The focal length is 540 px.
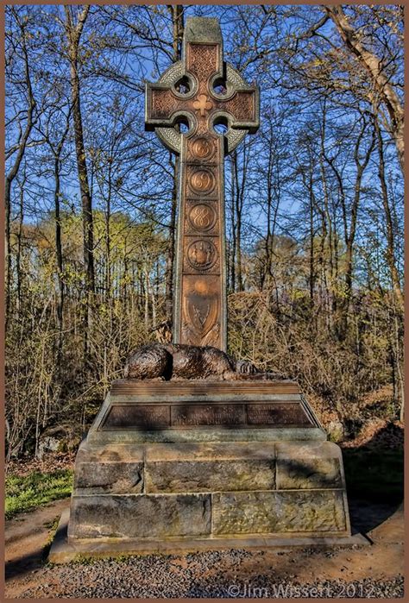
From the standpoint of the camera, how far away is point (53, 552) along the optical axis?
400cm

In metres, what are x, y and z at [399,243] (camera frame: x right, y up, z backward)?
(4.34, 1.29, -11.94)

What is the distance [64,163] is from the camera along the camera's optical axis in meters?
13.7

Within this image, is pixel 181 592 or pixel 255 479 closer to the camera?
pixel 181 592

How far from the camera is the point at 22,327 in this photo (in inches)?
334

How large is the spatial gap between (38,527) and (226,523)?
1974 millimetres

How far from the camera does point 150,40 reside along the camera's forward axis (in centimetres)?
1361

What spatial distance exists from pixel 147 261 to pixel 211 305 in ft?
15.5

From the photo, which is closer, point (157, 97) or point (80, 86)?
point (157, 97)

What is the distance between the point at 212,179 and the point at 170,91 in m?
1.08

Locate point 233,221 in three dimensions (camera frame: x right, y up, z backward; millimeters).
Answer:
(829, 2303, -15375)

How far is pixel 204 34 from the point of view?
6008 millimetres

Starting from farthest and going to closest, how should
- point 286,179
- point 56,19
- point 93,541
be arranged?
point 286,179
point 56,19
point 93,541

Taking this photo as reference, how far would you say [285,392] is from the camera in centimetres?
472

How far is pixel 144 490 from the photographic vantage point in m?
4.24

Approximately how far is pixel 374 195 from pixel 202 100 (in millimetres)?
11176

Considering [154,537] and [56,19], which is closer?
[154,537]

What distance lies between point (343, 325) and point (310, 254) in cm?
583

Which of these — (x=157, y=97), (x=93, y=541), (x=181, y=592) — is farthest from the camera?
(x=157, y=97)

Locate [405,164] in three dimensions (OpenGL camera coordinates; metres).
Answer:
(3.59, 2.46, -9.59)

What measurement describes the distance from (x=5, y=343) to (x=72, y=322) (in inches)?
71.3

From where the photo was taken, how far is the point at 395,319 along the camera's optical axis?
10.4 metres

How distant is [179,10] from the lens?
525 inches
